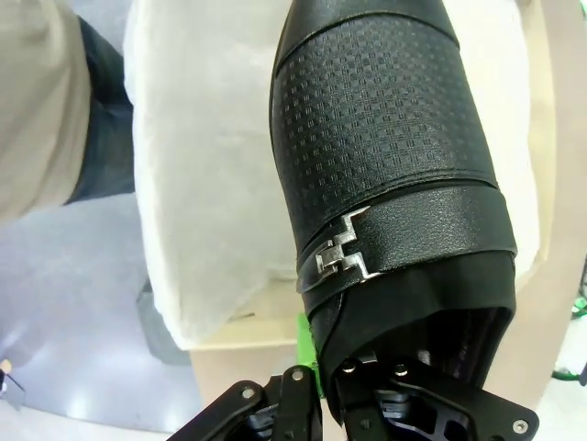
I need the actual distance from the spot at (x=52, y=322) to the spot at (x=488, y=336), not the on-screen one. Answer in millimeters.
roughly 1807 millimeters

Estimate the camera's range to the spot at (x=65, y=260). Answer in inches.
The camera is 47.7 inches from the spot at (x=65, y=260).

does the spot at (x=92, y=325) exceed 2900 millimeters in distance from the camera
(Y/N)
N.

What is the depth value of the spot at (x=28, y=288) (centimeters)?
Estimated at 123.5 centimeters.

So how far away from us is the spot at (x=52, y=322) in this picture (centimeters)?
The depth is 129.6 centimeters.

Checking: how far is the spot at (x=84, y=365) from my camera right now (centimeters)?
About 137.1 centimeters.

